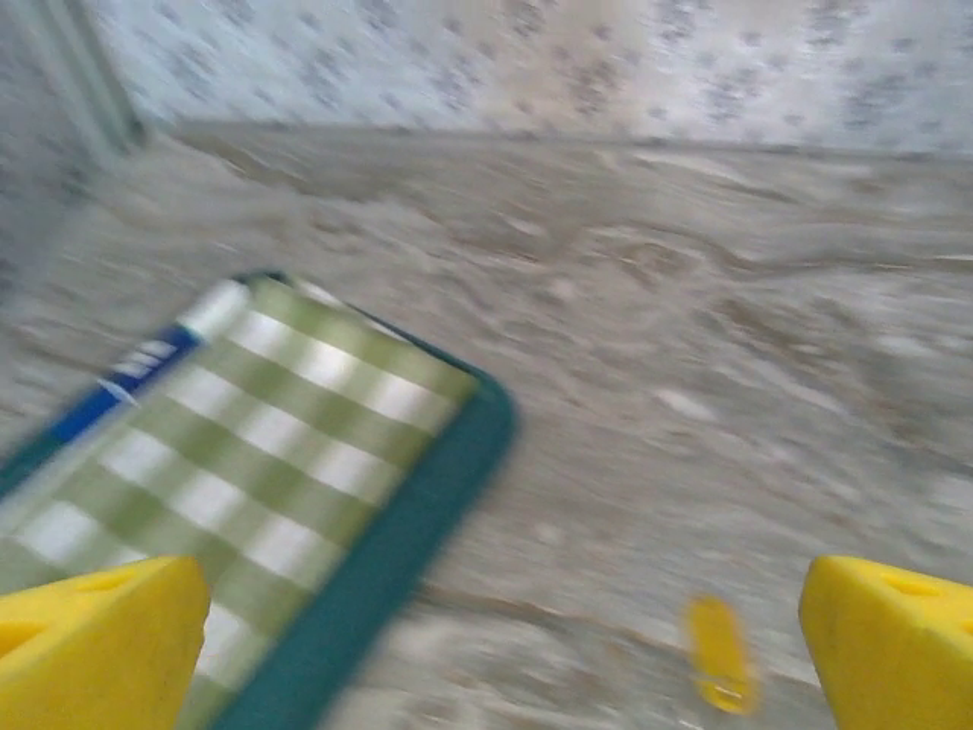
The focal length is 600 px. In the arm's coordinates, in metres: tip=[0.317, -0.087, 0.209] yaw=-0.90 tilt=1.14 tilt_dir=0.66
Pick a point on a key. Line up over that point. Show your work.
Key: pixel (716, 656)
Going straight down, the gripper lands: below the picture
Offset right in the picture ≈ 0.100 m
Offset up in the picture ≈ 0.037 m
Picture right, in the arm's axes = (cos(yaw), sin(yaw)) = (cos(-0.90), sin(-0.90)) = (0.622, -0.783)
Picture up, in the arm's axes = (-sin(yaw), cos(yaw)) = (0.783, 0.622)
Move = offset right × picture right + offset up × picture up = 0.100 × (0.622, -0.783) + 0.037 × (0.783, 0.622) = (0.091, -0.055) m
New position = tip + move = (0.317, -0.087) + (0.091, -0.055) = (0.408, -0.142) m
Length of the move = √(0.091² + (-0.055)²) = 0.106 m
Lined up already (within 0.02 m)? 0.106 ≥ 0.02, so no
